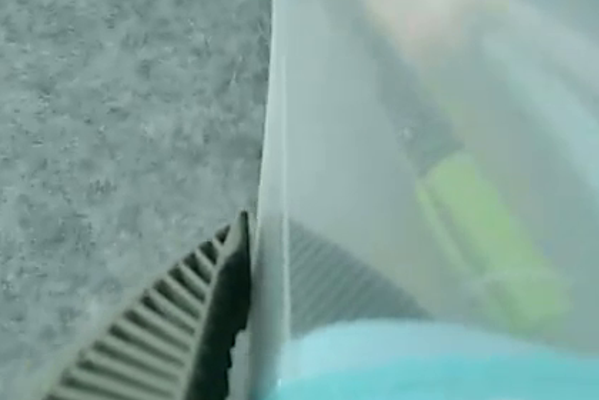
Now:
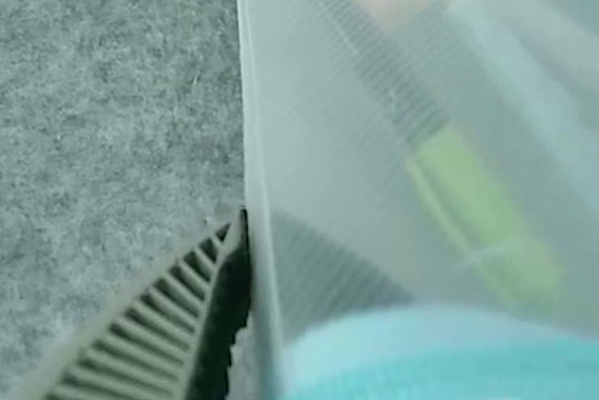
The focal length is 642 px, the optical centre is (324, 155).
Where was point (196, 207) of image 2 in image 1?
[228, 201]
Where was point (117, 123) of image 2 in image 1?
[158, 117]
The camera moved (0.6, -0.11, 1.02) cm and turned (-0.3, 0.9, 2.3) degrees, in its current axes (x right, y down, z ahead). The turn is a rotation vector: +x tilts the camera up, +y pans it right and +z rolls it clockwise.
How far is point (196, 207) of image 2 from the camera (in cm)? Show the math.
In image 1: (228, 201)
Lens distortion: small
Without the rotation = (228, 201) rotated by (0.3, -0.9, -2.3) degrees = (220, 202)
Parallax in x = 220 - 196 = 24 px
Pixels from centre = 220 - 324 = -104 px
Depth = (focal length * move right - pixels from centre * move ahead) / parallax = (642 * 0.6 - (-104) * 1.02) / 24 = (385.2 - (-106.08)) / 24 = 491.28 / 24 = 20.5 cm
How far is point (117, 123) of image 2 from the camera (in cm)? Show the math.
In image 1: (158, 117)
Lens distortion: small
Without the rotation = (158, 117) rotated by (0.3, -0.9, -2.3) degrees = (146, 120)
Parallax in x = 146 - 117 = 29 px
Pixels from centre = 146 - 324 = -178 px
Depth = (focal length * move right - pixels from centre * move ahead) / parallax = (642 * 0.6 - (-178) * 1.02) / 29 = (385.2 - (-181.56)) / 29 = 566.76 / 29 = 19.5 cm
